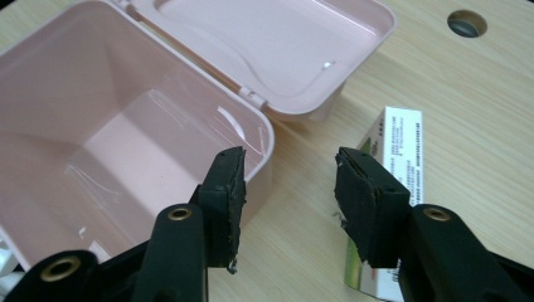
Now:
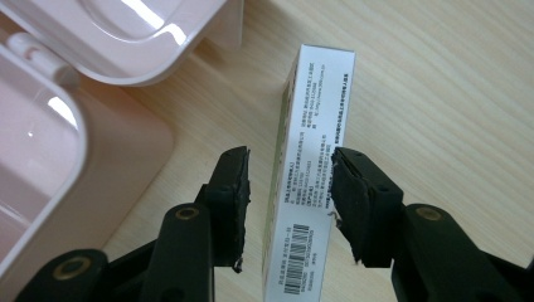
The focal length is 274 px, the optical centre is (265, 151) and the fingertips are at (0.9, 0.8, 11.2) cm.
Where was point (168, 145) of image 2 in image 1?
[269, 187]
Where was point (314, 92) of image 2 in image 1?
[397, 133]
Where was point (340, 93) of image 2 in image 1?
[415, 134]
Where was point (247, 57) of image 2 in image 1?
[326, 130]
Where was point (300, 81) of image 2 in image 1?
[387, 126]
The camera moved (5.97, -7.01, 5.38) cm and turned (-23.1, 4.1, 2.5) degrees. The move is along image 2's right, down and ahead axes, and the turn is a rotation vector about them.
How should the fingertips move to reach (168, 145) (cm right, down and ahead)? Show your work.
Same point in image 1: (269, 187)
Lens distortion: small
Corrected for the turn = (269, 187) rotated by (23.1, -4.1, -2.5) degrees = (248, 75)
Disparity in x = 248 - 168 = 80 px
Pixels from centre = 248 - 265 = -17 px
Depth = (focal length * move right - pixels from centre * move ahead) / disparity = (274 * 5.97 - (-17) * 5.38) / 80 = (1635.78 - (-91.46)) / 80 = 1727.24 / 80 = 21.6 cm
Right of the camera = (x - centre x) * depth / focal length = (168 - 265) * 21.6 / 274 = -7.6 cm
Down from the camera = (y - centre y) * depth / focal length = (145 - 151) * 21.6 / 274 = -0.5 cm
Offset = (right, down, depth) - fingertips = (-7.6, -0.5, 21.6) - (0.9, 0.8, 11.2) = (-8.5, -1.3, 10.4) cm
Between the fingers? no
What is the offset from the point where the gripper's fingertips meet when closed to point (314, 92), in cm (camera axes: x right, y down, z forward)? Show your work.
Same point in image 1: (397, 133)
Lens distortion: small
Corrected for the turn = (397, 133) rotated by (23.1, -4.1, -2.5) degrees = (384, 9)
Disparity in y = 9 - 92 = -83 px
Pixels from centre = 9 - 151 = -142 px
Depth = (focal length * move down - pixels from centre * move ahead) / disparity = (274 * (-7.01) - (-142) * 5.38) / (-83) = (-1920.74 - (-763.96)) / (-83) = -1156.78 / (-83) = 13.9 cm
Right of the camera = (x - centre x) * depth / focal length = (314 - 265) * 13.9 / 274 = 2.5 cm
Down from the camera = (y - centre y) * depth / focal length = (92 - 151) * 13.9 / 274 = -3.0 cm
Offset = (right, down, depth) - fingertips = (2.5, -3.0, 13.9) - (0.9, 0.8, 11.2) = (1.6, -3.8, 2.7) cm
Between the fingers? no
